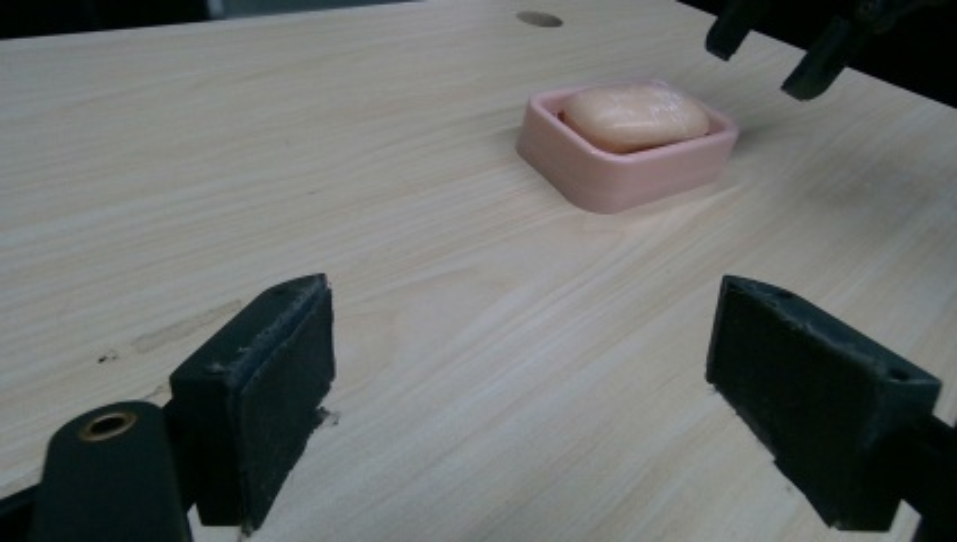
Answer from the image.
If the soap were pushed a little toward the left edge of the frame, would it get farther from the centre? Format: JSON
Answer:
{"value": "no"}
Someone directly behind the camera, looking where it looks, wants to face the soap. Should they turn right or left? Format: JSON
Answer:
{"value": "right"}
